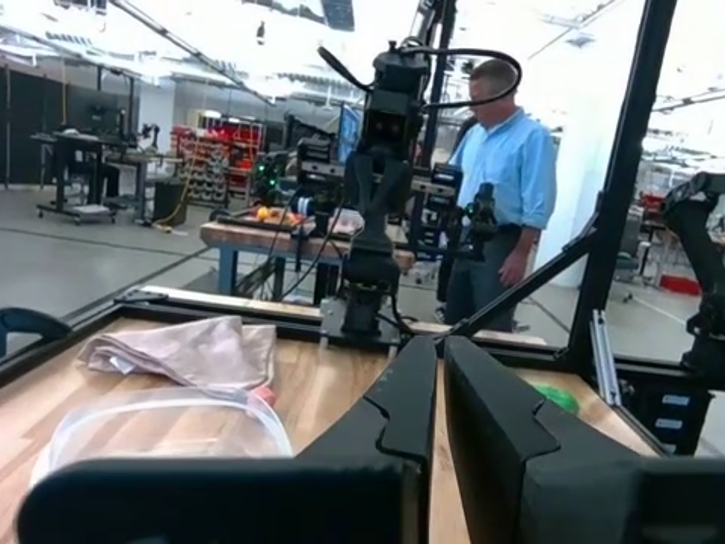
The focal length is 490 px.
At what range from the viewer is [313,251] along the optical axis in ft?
5.734

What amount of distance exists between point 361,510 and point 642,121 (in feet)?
2.698

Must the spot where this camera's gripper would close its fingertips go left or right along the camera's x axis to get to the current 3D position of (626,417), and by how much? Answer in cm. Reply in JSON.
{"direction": "right", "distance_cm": 33.9}

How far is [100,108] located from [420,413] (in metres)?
5.936

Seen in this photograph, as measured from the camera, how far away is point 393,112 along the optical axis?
53.6 centimetres

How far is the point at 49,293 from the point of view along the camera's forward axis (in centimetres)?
311.0

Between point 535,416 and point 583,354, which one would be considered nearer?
point 535,416

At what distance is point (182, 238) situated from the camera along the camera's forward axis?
4873 mm

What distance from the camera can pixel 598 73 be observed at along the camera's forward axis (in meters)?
4.114

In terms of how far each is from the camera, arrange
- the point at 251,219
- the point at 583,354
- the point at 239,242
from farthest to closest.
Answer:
the point at 251,219
the point at 239,242
the point at 583,354

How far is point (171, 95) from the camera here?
17.310 ft

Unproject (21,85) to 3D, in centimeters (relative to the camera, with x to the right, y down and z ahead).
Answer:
(-320.6, -176.4, 487.6)

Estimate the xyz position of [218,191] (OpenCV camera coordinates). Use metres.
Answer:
(-1.434, -0.811, 5.045)

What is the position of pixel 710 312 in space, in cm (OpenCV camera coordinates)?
(55.9, 6.4, 73.6)

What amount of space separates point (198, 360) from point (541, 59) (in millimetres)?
4775

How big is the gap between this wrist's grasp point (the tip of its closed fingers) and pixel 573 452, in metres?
0.052

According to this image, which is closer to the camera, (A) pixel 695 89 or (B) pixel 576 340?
(B) pixel 576 340

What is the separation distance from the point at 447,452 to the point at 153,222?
17.435ft

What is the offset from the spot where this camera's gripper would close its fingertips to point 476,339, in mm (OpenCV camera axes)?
(174, 93, 705)

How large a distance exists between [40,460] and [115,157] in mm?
5264

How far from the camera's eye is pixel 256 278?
223.8cm

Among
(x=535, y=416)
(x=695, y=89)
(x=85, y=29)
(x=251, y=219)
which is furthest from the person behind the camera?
(x=85, y=29)

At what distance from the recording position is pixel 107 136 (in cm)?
500.5

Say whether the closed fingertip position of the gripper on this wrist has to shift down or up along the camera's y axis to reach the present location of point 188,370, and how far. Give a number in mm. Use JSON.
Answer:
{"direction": "down", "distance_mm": 96}

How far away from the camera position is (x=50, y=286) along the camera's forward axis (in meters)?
3.265

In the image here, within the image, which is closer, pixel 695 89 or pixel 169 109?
pixel 695 89

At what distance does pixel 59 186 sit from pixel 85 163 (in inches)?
12.67
